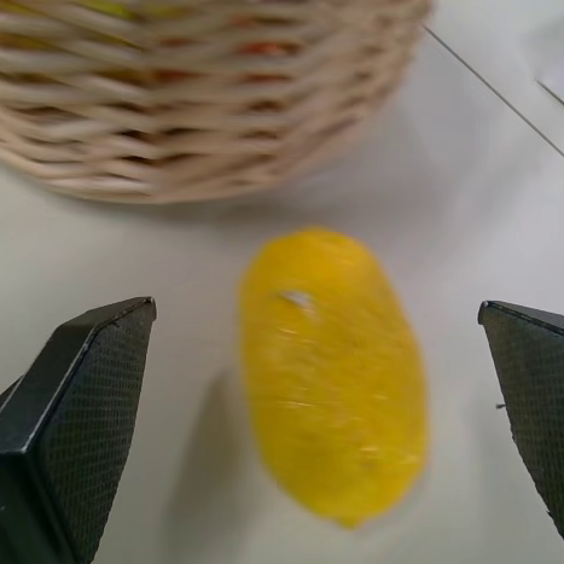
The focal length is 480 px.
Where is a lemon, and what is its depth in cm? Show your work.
Position in the image: (333, 377)
Edge pixels: (300, 231), (365, 521)
Apparent size = √((365 - 300)² + (521 - 231)²) = 297 px
True size ≈ 7.0 cm
Depth = focal length · true size / apparent size = 480 · 7.0 / 297 = 11.3 cm
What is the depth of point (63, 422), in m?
0.062
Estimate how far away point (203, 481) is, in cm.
11.5
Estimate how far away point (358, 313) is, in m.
0.110
